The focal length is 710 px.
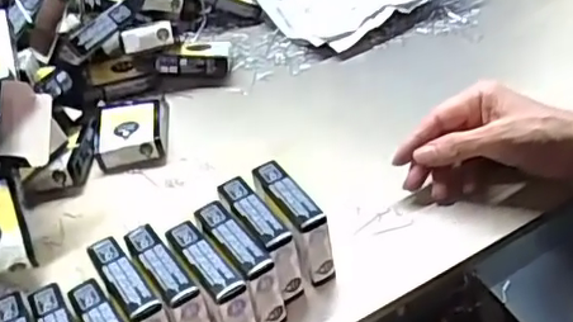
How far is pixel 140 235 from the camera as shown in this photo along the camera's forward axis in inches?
17.07

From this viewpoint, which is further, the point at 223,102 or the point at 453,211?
the point at 223,102

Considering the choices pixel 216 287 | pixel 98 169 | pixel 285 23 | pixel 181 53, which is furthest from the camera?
pixel 285 23

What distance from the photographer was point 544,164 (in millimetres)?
478

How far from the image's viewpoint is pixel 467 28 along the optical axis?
70.4 cm

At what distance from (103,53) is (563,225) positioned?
1.479 ft

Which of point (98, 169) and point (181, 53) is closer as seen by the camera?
point (98, 169)

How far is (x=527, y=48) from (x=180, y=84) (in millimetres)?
332

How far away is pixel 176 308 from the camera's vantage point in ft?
1.30

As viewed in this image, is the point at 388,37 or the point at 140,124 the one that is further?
the point at 388,37

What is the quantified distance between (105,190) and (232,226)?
0.18 metres

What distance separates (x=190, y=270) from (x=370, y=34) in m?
0.37

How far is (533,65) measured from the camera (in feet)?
2.20

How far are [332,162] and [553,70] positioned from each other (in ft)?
0.75

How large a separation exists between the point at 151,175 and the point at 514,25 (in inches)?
15.06

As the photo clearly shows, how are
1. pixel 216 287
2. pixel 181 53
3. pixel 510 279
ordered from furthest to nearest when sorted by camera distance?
pixel 181 53
pixel 510 279
pixel 216 287

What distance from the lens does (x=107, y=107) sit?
0.62 m

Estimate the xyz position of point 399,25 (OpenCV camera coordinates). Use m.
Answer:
(0.115, -0.136, 0.715)

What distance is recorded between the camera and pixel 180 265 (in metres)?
0.41

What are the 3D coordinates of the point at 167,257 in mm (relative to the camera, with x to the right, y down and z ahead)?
(-69, 57, 414)

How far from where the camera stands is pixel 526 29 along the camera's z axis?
68.8cm

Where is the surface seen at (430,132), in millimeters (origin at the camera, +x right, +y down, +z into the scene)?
(102, -20, 500)

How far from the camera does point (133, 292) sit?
1.315 ft
